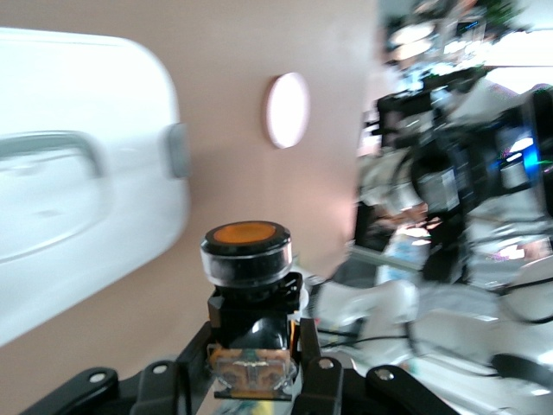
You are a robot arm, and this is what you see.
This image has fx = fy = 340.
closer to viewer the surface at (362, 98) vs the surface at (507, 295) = The surface at (507, 295).
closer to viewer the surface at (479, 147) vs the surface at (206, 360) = The surface at (206, 360).
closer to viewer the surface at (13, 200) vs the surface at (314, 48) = The surface at (13, 200).
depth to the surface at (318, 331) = 97.4 centimetres.
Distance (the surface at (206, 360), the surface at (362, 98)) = 142.3 centimetres.
